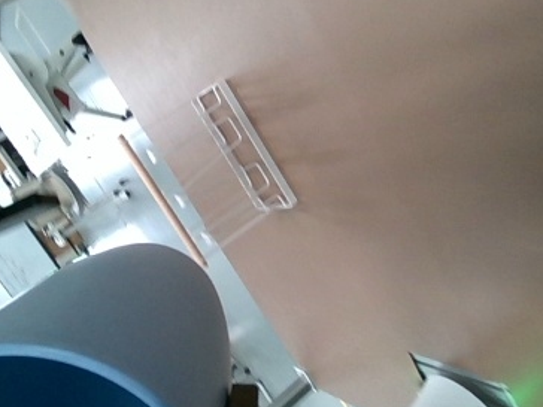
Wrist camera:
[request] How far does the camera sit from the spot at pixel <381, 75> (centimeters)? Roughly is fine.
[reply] I'd estimate 60 centimeters.
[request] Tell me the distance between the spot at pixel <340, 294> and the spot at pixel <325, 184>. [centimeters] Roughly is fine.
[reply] I'd say 27 centimeters.
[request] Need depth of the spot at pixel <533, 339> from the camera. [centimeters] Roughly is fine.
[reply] Approximately 67 centimeters.
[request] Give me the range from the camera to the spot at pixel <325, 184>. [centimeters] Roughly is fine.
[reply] Somewhere near 83 centimeters.
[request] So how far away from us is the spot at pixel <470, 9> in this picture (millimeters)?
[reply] 473 millimeters or so.
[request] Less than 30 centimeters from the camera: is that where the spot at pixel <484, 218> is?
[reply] No.
